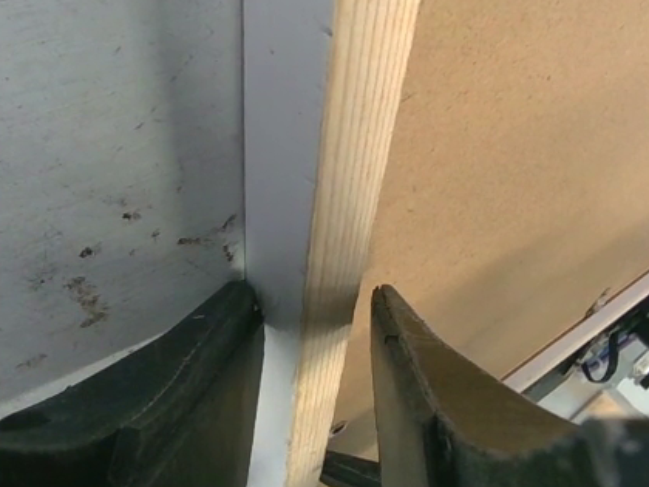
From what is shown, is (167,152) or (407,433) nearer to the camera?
(407,433)

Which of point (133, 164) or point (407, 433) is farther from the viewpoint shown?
point (133, 164)

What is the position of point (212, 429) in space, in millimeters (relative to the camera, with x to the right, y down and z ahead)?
(-17, 27, 100)

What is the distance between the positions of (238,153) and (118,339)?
0.154ft

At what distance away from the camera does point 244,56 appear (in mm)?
103

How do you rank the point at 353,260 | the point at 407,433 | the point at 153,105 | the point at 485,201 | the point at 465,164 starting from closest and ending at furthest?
the point at 407,433 → the point at 153,105 → the point at 353,260 → the point at 465,164 → the point at 485,201

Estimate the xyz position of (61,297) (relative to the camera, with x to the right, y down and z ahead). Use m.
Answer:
(-0.045, 0.009, 0.116)

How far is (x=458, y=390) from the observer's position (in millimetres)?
86

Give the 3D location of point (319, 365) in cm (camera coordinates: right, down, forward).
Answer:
(-0.1, 2.8, 15.6)

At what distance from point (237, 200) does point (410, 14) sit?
0.170 feet

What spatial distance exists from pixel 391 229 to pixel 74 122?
0.086 metres

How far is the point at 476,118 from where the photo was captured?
0.151 meters

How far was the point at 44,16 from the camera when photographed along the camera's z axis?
7.9cm

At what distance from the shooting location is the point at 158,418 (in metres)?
0.076

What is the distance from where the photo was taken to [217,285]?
0.143 metres

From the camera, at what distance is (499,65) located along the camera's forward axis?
142mm

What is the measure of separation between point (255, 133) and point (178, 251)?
0.030m

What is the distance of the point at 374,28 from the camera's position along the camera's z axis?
8.8 centimetres

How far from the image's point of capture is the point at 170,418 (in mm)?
79

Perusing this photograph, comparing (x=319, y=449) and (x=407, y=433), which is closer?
(x=407, y=433)

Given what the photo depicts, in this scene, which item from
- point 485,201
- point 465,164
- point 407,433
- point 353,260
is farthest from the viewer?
point 485,201

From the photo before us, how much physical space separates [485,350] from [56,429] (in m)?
0.250

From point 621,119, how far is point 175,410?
0.178 meters
